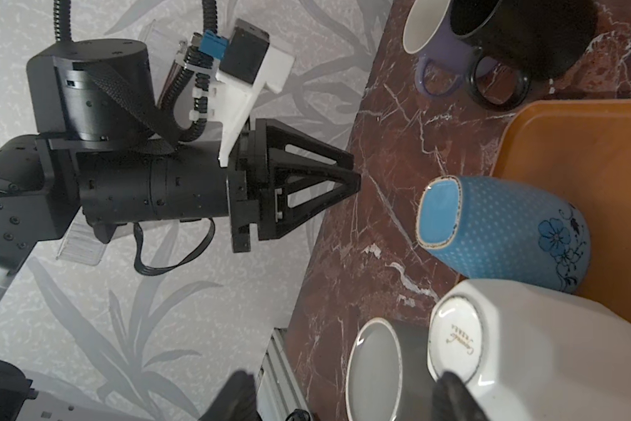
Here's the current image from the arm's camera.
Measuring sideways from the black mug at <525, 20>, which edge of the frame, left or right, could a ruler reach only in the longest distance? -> Left.
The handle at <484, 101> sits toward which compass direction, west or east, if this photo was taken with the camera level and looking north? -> East.
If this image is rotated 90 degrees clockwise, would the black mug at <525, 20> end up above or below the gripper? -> Below.
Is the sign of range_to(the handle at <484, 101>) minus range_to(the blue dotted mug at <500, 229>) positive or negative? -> Positive.
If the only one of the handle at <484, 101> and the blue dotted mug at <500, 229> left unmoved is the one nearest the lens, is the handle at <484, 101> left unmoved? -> No.
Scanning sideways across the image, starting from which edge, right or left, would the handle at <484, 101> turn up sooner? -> Right.
